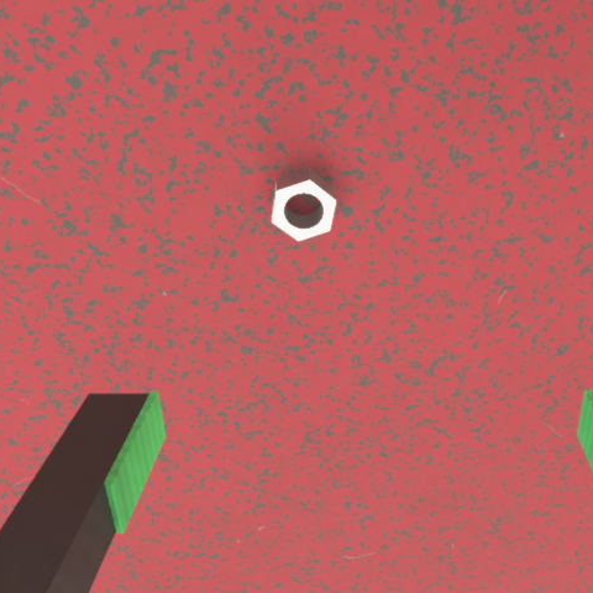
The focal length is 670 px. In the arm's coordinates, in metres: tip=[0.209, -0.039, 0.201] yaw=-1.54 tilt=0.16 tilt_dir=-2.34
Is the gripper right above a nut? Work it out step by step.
Nut: pixel (309, 221)
Going straight down, the gripper lands at: (337, 192)
Gap right in the image ≈ -0.010 m
Gap up in the image ≈ -0.008 m
Image right, in the arm's axes = (cos(yaw), sin(yaw)) = (cos(-1.54), sin(-1.54)) = (0.031, -1.000)
Image up, in the arm's axes = (-sin(yaw), cos(yaw)) = (1.000, 0.031)
Move = gap right × image right + gap up × image up = -0.010 × (0.031, -1.000) + (-0.008) × (1.000, 0.031) = (-0.008, 0.010) m
New position = tip + move = (0.209, -0.039) + (-0.008, 0.010) = (0.201, -0.029) m
Length of the move = √((-0.008)² + 0.010²) = 0.013 m
Lined up (within 0.02 m)? 0.013 < 0.02, so yes
